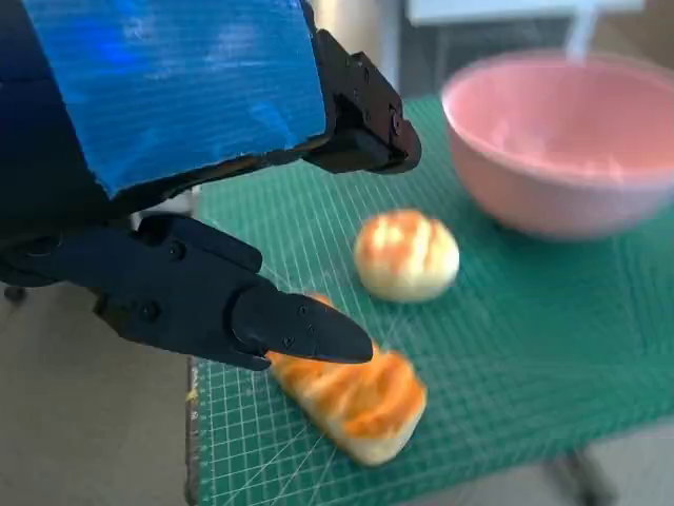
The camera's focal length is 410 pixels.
How wide is the round bread roll at (x=405, y=253) from the gripper's point of view, in centimeters? No need to be exact.
=> 8
Camera-to-bowl at (x=562, y=142) range, in centimeters? No need to be exact.
=> 40
